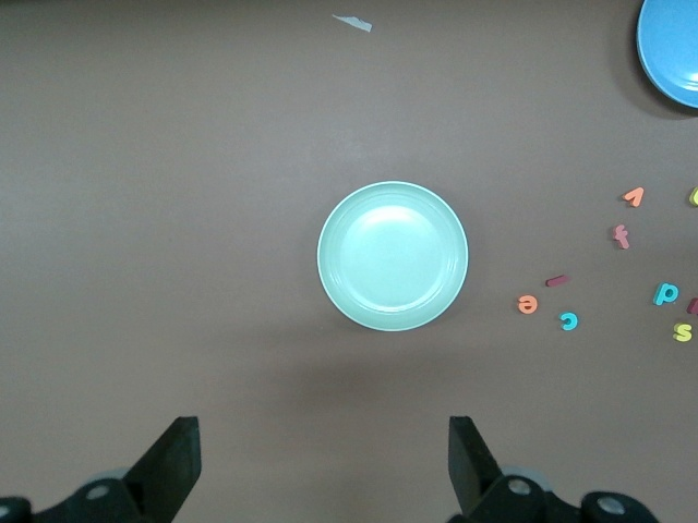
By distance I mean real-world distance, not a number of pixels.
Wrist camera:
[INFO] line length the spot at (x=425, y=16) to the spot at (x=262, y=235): 36.1 centimeters
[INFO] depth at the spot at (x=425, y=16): 54.8 centimeters
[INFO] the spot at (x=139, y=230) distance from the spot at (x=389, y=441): 46.2 centimeters
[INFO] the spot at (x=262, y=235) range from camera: 57.9 centimeters
